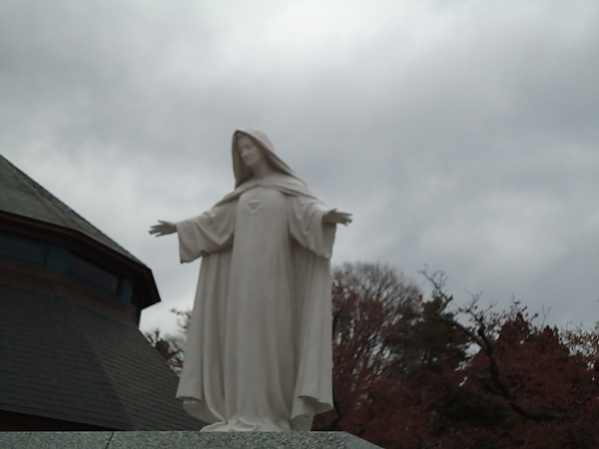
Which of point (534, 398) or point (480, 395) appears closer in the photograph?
point (534, 398)

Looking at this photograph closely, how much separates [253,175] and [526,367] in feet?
43.5

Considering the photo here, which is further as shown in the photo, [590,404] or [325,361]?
[590,404]

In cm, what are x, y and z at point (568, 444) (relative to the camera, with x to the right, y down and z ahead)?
(630, 516, 1619)

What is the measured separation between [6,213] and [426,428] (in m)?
12.9

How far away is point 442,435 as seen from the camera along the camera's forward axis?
1972 cm

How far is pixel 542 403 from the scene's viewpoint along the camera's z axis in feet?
54.3

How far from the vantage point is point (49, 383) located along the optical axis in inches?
532

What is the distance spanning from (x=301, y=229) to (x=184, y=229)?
1118 mm

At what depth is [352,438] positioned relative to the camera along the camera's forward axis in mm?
4008

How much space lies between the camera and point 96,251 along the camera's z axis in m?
18.2

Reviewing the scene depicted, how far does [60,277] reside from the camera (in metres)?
17.1

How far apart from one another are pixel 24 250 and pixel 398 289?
16.5 meters

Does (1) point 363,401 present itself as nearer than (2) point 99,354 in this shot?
No

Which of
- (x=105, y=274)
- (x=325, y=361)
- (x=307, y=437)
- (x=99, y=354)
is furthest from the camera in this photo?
(x=105, y=274)

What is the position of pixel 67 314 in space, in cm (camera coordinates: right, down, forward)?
(-546, 213, 1627)

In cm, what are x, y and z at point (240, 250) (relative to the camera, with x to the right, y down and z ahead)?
(-48, 21, 559)

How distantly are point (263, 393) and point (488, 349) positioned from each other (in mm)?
11926

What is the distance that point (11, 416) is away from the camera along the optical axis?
12492mm

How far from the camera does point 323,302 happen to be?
5.42m

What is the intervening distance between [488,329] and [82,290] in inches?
435

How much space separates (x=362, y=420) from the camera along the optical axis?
65.2 feet

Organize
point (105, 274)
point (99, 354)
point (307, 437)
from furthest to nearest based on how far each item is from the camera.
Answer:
point (105, 274) → point (99, 354) → point (307, 437)
